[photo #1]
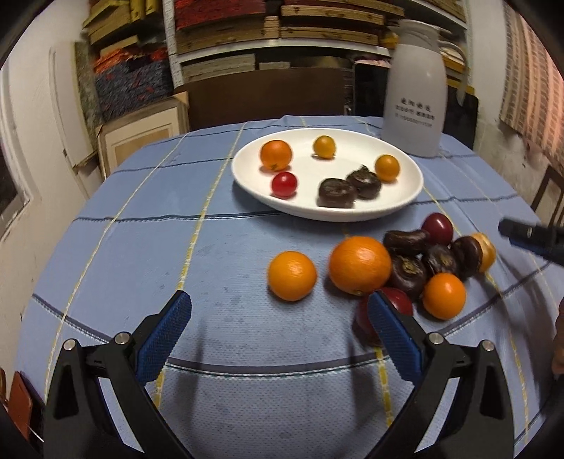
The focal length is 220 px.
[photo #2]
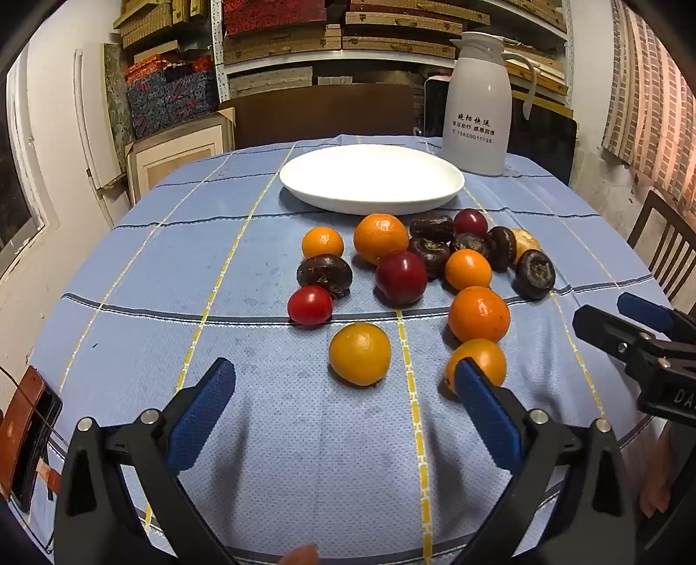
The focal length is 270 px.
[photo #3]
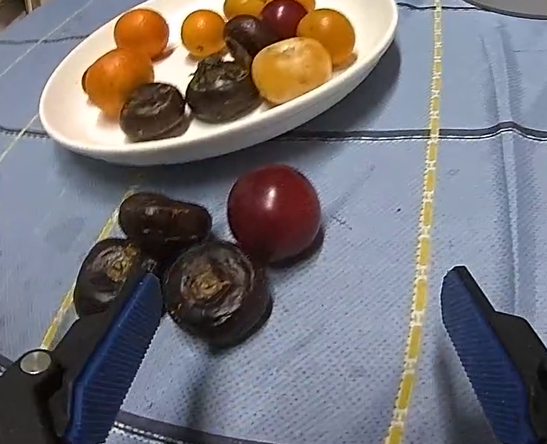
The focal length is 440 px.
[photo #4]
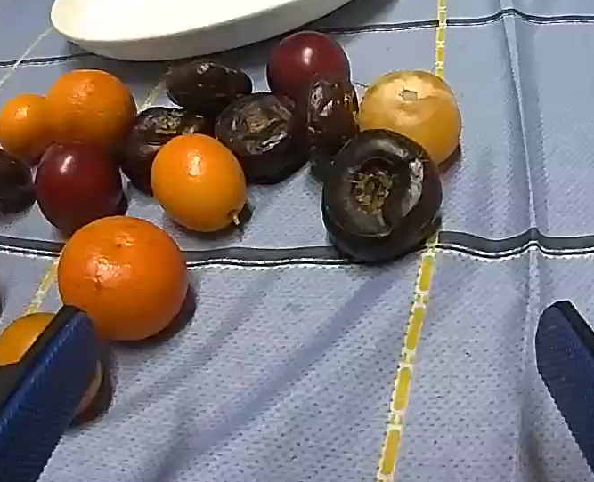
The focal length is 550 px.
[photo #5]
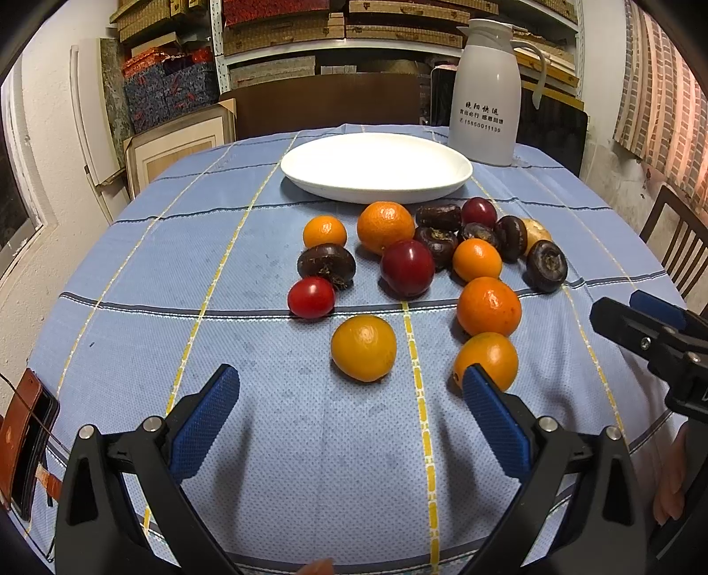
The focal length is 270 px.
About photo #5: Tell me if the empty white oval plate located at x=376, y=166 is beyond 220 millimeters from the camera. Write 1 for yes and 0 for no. 1
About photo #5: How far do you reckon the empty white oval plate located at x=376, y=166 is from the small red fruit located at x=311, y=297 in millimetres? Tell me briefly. Roughly 284 millimeters in a straight line.
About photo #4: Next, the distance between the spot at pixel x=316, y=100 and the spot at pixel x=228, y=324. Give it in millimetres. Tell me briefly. It's about 90 millimeters.
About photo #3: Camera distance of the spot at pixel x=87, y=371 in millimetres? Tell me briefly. Maybe 79 millimeters.
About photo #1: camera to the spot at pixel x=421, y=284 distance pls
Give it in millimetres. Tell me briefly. Around 140 millimeters.
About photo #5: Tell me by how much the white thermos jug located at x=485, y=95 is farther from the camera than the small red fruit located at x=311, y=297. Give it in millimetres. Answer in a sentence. The white thermos jug located at x=485, y=95 sits 165 millimeters further back.
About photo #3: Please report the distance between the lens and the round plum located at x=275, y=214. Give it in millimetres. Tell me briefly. Maybe 168 millimeters.
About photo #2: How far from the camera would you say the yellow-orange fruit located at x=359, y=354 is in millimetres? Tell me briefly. The yellow-orange fruit located at x=359, y=354 sits about 141 millimeters away.
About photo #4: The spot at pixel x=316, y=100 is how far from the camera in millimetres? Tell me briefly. The camera is 204 millimeters from the spot at pixel x=316, y=100.
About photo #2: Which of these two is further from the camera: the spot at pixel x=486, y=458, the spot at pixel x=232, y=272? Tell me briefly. The spot at pixel x=232, y=272 is further away.
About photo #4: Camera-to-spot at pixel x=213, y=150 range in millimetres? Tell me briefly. Looks like 208 millimeters.
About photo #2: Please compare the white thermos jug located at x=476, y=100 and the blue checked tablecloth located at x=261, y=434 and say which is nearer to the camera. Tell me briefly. The blue checked tablecloth sits closer.
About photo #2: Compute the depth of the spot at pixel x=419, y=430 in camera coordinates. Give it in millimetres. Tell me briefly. About 134 millimeters from the camera.
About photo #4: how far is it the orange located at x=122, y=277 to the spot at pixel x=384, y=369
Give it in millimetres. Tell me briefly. I get 88 millimeters.
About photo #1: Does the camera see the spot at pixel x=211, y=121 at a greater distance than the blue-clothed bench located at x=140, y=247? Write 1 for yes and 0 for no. 1
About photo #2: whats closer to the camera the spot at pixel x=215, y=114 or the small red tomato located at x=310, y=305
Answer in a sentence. The small red tomato located at x=310, y=305 is the nearer one.
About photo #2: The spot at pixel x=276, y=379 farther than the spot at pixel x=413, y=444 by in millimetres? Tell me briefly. Depth difference is 34 millimeters.
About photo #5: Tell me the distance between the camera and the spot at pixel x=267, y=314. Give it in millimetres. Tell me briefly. The spot at pixel x=267, y=314 sits about 193 millimeters away.
